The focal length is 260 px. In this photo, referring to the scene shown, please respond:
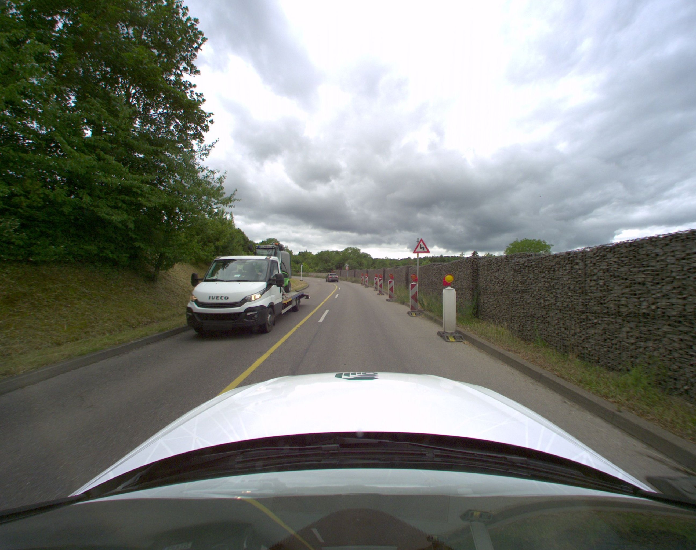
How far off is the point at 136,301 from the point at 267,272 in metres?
4.23

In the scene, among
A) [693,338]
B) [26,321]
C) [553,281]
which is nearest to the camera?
[693,338]

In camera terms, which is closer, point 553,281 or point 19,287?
point 553,281

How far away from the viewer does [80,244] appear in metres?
7.95

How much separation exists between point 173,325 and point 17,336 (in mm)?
2809

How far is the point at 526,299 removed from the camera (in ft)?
18.3

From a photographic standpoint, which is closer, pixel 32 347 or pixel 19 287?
pixel 32 347

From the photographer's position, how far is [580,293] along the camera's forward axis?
14.0ft

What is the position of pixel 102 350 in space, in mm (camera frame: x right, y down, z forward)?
(-4881, 1481, 5081)

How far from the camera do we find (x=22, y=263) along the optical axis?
661 centimetres

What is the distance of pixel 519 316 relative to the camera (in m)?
5.84

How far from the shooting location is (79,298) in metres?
6.97

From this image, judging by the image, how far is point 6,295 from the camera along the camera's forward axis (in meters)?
5.71

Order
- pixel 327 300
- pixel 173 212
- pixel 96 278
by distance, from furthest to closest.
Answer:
pixel 327 300
pixel 173 212
pixel 96 278

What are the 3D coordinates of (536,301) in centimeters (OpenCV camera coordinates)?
(373, 56, 529)

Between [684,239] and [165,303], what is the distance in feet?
41.2

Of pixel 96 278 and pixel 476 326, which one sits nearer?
pixel 476 326

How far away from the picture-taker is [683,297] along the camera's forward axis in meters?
2.95

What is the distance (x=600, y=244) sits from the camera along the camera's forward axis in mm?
3948

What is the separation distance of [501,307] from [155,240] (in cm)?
1357

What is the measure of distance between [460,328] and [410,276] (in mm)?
11212

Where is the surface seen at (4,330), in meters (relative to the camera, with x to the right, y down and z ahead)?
(-6.80, 1.10, 5.08)

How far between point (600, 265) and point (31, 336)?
10.4 metres
